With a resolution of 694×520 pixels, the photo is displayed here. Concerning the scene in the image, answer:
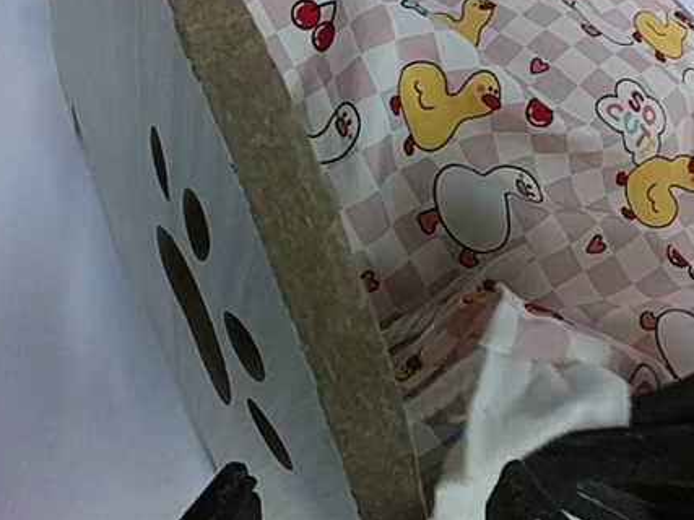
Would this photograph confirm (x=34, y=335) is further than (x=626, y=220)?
Yes

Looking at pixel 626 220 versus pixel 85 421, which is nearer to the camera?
pixel 626 220

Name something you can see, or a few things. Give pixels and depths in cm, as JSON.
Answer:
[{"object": "duck-print quilt", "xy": [558, 101], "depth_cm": 23.1}]

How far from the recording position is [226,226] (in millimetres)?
85

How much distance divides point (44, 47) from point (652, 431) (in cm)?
45.6

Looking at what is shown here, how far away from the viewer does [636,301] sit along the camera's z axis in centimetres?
21.2

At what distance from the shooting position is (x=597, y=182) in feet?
0.746

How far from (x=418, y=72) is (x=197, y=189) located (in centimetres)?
13.8

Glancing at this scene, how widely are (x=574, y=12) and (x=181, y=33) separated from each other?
24.3 cm

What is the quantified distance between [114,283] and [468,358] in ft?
0.795

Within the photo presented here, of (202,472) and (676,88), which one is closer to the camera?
(676,88)

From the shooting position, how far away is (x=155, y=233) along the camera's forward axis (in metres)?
0.156

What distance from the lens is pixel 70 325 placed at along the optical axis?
0.295 meters

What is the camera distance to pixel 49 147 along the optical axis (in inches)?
13.39

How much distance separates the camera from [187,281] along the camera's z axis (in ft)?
0.449

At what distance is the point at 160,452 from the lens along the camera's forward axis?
0.914ft

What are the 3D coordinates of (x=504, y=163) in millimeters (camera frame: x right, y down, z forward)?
(65, -40, 221)

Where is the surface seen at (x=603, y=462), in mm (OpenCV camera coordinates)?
(56, 47, 110)
